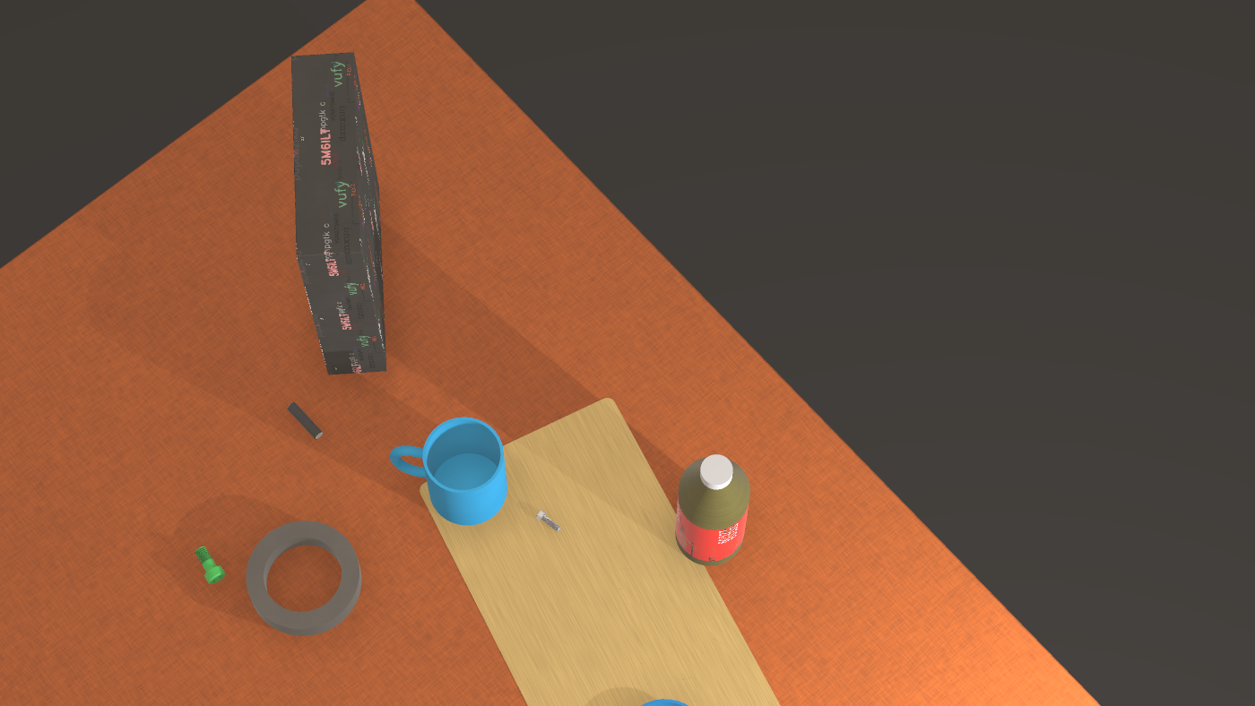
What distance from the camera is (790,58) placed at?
3.693 metres

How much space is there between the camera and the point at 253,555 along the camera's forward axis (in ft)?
8.146

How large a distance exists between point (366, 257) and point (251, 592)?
13.97 inches

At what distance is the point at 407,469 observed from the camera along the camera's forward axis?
2509 millimetres

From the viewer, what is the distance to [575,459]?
2.549 metres

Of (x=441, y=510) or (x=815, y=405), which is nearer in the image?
(x=441, y=510)

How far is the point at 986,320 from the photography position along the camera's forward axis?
3.534 metres

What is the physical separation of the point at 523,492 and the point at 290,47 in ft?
4.441

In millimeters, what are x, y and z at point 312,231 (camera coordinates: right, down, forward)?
(-289, -111, 2327)

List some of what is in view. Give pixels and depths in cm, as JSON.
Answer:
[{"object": "battery", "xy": [305, 420], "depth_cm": 255.2}, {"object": "bolt", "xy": [210, 566], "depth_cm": 248.7}]

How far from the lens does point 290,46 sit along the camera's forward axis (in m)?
3.695

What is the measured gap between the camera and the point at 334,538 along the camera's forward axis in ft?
8.170

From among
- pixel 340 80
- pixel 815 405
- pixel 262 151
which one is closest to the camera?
pixel 340 80

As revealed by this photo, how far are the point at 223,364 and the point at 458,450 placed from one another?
0.862 feet

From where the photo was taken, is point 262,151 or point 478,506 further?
point 262,151

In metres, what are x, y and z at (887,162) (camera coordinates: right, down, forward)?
(0.371, -0.272, 3.628)

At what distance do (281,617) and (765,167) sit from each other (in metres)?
1.382

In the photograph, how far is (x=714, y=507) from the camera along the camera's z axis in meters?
2.376
